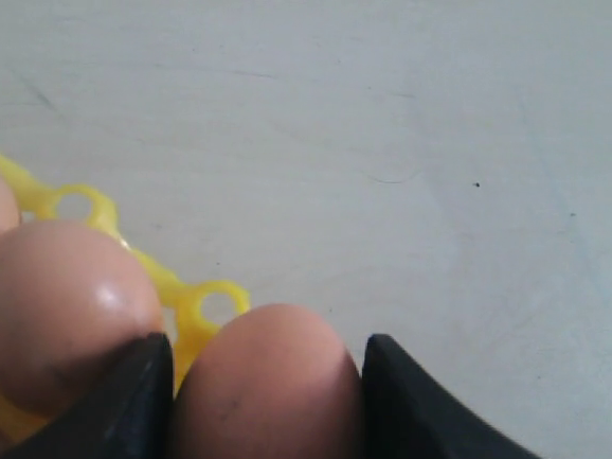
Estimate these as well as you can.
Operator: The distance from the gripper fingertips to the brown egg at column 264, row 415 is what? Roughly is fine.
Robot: Around 27 mm
